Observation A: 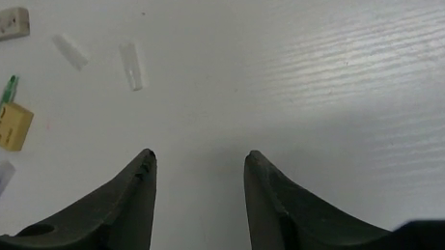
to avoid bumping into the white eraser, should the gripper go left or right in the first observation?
right

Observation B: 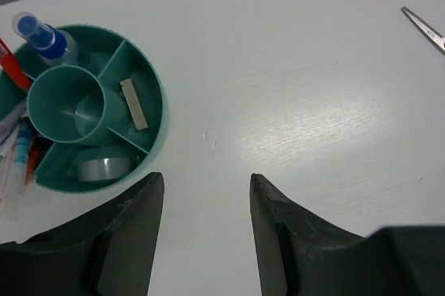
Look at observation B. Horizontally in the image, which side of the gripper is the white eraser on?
left

